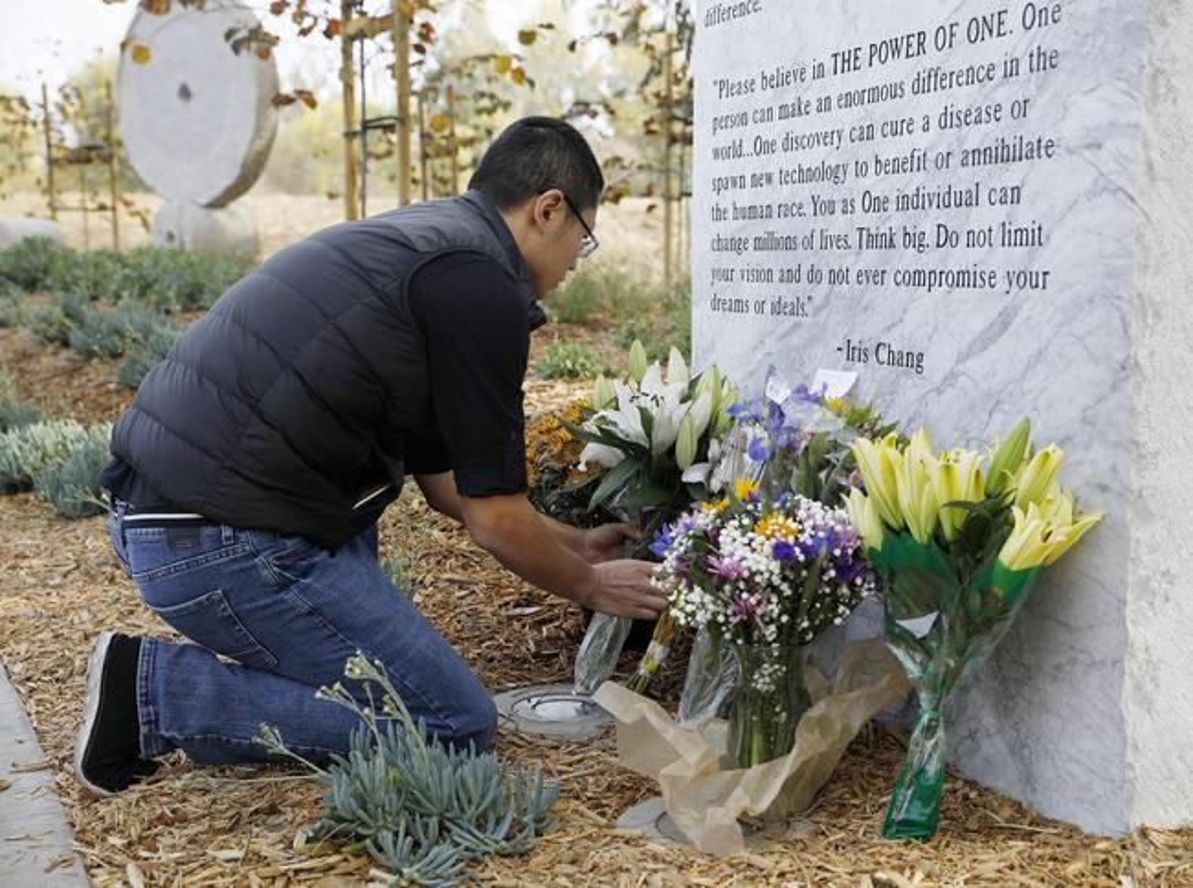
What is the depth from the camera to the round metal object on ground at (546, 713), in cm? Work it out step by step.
Edges: (499, 717), (612, 717)
Real size parallel to the image plane ≈ 30.3 cm
Apparent size = 612 - 499 = 113 px
Focal length ≈ 1290 px
Depth = focal length * real size / apparent size = 1290 * 30.3 / 113 = 345.9 cm
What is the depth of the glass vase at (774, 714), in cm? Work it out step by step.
Edges: (771, 646), (767, 763)
Real size parallel to the image plane ≈ 25.0 cm
Apparent size = sqrt((771 - 767)^2 + (763 - 646)^2) = 117 px
Depth = focal length * real size / apparent size = 1290 * 25.0 / 117 = 275.6 cm
